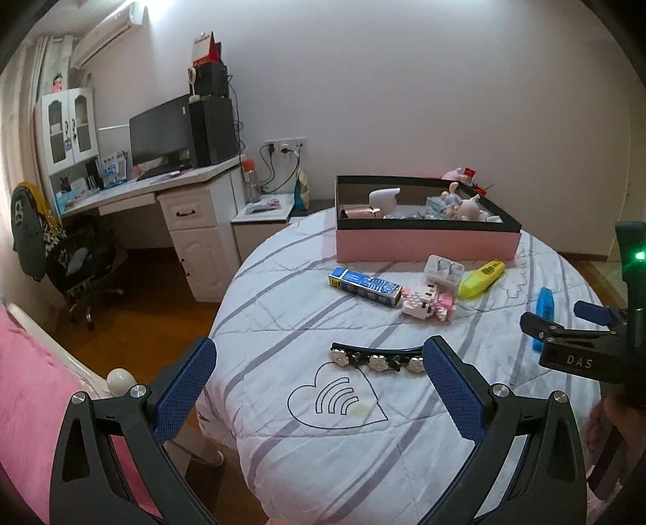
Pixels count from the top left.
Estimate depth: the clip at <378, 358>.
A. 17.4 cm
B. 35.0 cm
A
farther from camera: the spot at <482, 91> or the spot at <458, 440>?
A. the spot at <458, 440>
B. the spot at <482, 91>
B
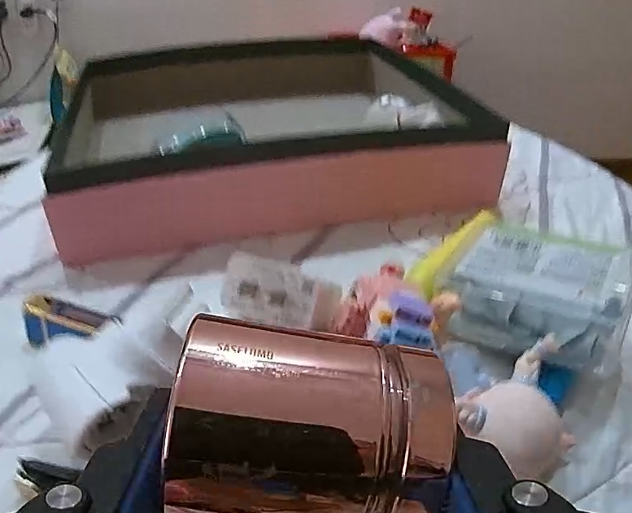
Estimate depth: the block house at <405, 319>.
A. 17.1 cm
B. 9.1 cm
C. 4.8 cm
A
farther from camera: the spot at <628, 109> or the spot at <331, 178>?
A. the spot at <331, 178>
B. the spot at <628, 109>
B
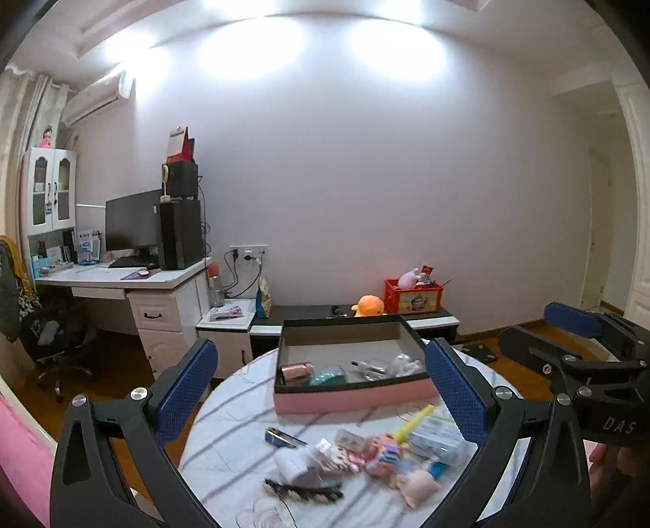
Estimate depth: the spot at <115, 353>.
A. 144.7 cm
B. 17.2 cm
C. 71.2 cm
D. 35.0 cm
A
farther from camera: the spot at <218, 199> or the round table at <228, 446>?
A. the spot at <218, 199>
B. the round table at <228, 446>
A
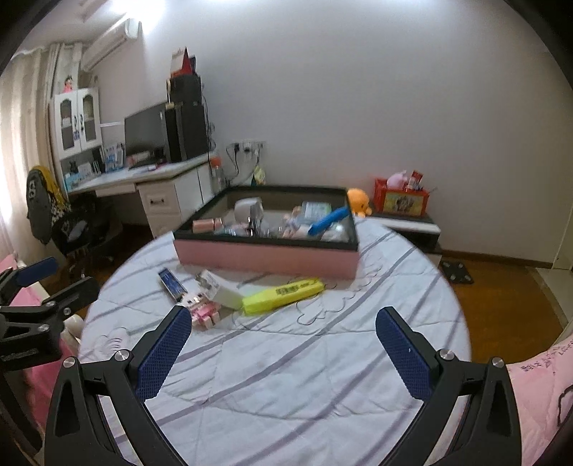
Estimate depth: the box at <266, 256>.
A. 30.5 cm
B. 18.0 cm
A
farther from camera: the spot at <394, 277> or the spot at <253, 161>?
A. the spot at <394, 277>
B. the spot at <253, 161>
B
